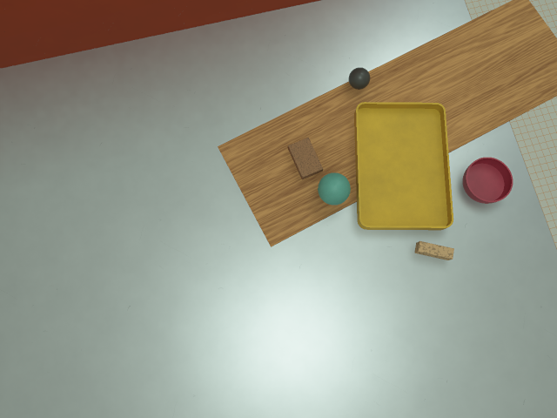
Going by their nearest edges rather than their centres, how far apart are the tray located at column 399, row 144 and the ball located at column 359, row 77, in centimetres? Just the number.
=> 2.9
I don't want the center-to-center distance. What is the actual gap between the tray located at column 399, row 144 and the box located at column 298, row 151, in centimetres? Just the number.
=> 6.1
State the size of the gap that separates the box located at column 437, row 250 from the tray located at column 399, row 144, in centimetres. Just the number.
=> 2.2
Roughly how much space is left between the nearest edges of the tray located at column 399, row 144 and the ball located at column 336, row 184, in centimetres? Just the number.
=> 1.6
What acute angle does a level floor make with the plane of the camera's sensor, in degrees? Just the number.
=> 12
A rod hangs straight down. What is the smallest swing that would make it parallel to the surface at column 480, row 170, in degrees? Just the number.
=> 90
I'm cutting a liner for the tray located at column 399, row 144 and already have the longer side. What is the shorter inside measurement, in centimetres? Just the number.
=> 15.7
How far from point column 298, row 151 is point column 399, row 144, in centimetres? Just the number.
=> 18.8
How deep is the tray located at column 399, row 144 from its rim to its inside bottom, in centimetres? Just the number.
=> 1.9
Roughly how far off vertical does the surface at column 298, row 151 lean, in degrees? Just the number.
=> 89
